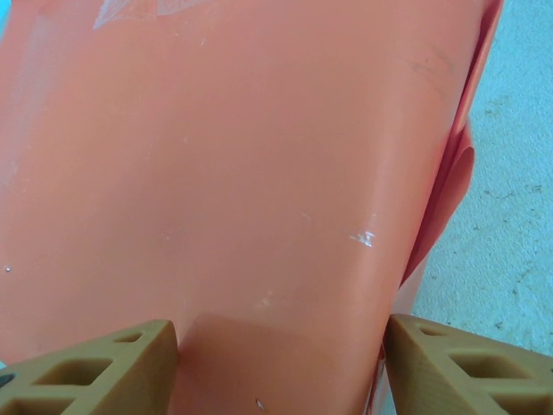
Given pixel (37, 306) and pixel (276, 278), return the one farther from the camera.
Pixel (37, 306)
The orange paper at (243, 171) and pixel (276, 278): distance? Use mm.
29 millimeters
Which has the larger depth value, pixel (49, 49) or pixel (216, 136)?
Pixel (49, 49)
Please tell me the depth of the orange paper at (243, 171) as seen from the camera. Use mm.
93 millimeters
What's the camera's distance to pixel (268, 333)? Use mm.
81 millimeters
What depth does the camera see pixel (103, 347) at? Use mm.
75 millimeters
